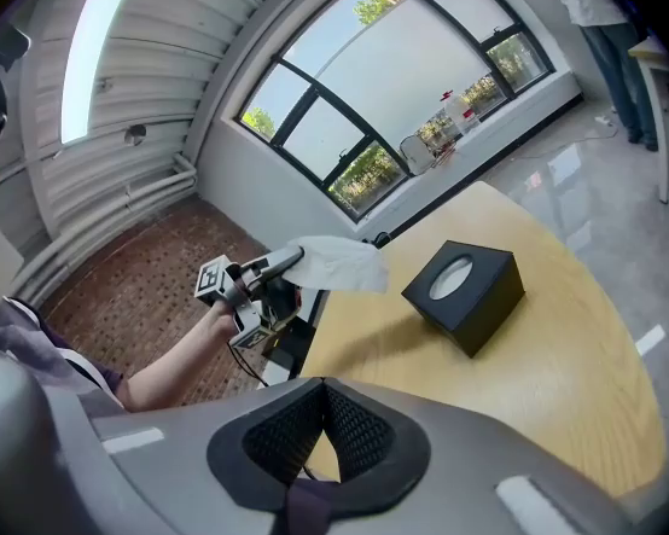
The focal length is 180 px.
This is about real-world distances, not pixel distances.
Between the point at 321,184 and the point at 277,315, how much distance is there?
2.282 metres

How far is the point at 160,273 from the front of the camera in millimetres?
1363

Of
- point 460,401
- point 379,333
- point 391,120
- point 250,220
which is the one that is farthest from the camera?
point 250,220

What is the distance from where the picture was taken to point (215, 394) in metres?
1.181

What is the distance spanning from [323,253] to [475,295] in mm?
210

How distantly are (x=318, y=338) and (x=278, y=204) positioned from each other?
6.971 feet

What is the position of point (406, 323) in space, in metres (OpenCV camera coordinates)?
(0.132, 0.100, 0.312)

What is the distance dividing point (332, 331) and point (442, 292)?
353 millimetres

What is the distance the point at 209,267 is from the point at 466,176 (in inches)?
91.87

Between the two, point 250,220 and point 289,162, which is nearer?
point 289,162

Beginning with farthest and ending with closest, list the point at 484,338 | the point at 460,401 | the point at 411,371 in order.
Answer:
the point at 411,371
the point at 484,338
the point at 460,401

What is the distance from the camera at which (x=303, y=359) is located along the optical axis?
1578 millimetres

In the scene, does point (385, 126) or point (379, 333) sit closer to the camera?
point (379, 333)

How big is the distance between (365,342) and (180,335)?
1738mm

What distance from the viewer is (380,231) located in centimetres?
222.4

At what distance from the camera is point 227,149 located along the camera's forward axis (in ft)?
6.113

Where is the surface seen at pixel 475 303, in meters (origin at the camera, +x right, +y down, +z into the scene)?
(0.146, 0.035, 0.161)

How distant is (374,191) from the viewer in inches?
88.38

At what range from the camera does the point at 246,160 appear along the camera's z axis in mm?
1944

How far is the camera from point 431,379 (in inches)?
7.96

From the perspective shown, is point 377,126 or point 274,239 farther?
point 274,239

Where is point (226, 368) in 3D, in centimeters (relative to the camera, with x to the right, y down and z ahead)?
(-99.9, 93.1, 137.4)

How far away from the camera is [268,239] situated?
2552 mm
